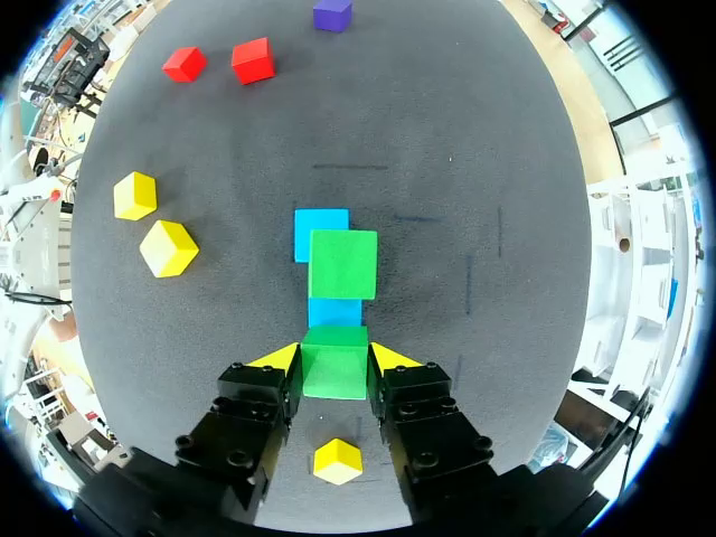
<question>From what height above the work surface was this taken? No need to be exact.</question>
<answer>Approximately 16 centimeters</answer>
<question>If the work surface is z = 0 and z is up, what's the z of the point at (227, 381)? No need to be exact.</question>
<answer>Approximately 10 centimeters</answer>
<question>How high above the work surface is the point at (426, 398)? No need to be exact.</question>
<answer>Approximately 10 centimeters</answer>
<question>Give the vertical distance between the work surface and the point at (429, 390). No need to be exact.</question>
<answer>Approximately 10 centimeters</answer>
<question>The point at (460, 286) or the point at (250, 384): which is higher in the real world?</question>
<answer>The point at (250, 384)</answer>
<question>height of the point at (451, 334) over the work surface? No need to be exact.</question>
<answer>Approximately 0 centimeters</answer>
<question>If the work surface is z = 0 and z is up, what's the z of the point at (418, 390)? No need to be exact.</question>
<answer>Approximately 10 centimeters</answer>
